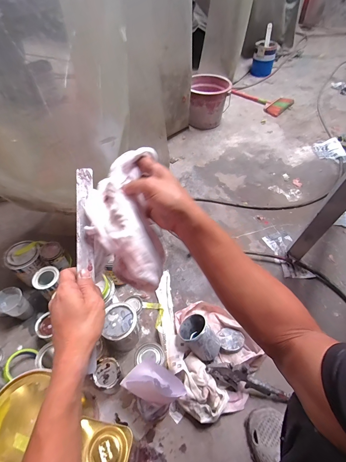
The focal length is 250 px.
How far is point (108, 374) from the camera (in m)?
0.61
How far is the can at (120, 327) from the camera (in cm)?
70.4
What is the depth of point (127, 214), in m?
0.32
